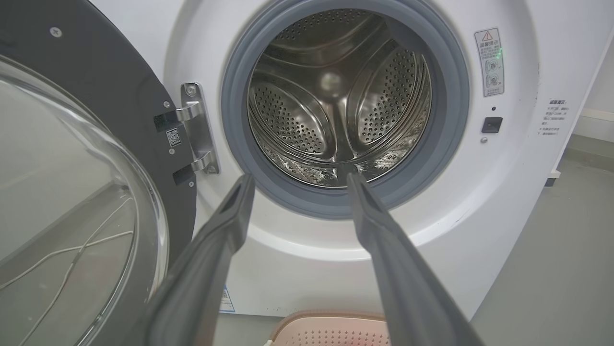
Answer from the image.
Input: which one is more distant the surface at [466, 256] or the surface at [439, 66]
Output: The surface at [466, 256] is the farther one.
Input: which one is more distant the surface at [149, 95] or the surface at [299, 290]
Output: The surface at [299, 290] is the farther one.
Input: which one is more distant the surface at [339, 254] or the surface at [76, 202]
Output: The surface at [339, 254] is the farther one.
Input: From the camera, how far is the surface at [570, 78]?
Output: It's 262 millimeters away.
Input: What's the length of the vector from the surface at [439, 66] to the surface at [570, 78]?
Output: About 153 millimeters apart.
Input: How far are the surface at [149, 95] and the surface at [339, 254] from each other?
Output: Somewhere around 381 millimeters.
